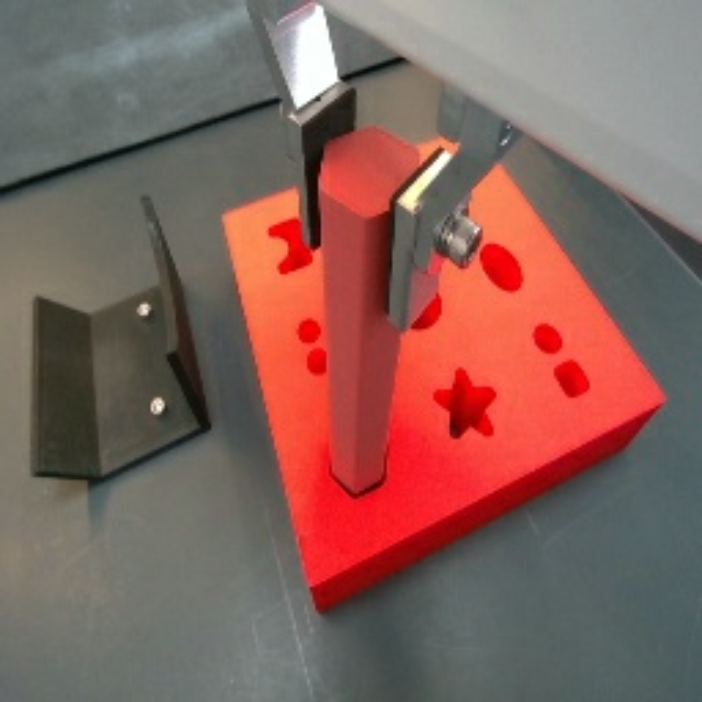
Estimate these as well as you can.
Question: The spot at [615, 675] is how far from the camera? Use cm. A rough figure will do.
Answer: Approximately 24 centimetres.

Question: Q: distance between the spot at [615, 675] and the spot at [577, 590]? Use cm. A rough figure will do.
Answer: About 4 centimetres, straight-line.

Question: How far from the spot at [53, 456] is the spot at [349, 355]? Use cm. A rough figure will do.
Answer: Around 23 centimetres, point to point.

